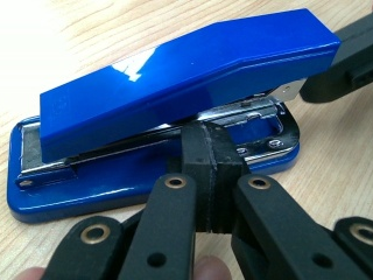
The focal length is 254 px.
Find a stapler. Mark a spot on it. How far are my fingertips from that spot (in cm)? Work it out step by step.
Where the fingertips would meet: pixel (198, 144), depth ≈ 11.2 cm
Stapler: pixel (179, 75), depth ≈ 8.3 cm
Ahead = object depth - fingertip depth = 8.3 - 11.2 = -2.9 cm
Right of the fingertips ≈ -0.9 cm
Down from the fingertips ≈ -2.3 cm
Total distance = √(ahead² + right² + down²) = √((-2.9)² + (-0.9)² + (-2.3)²) = 3.8 cm
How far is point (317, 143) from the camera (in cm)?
13.7
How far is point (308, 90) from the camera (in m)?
0.114
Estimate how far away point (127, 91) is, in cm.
8.5
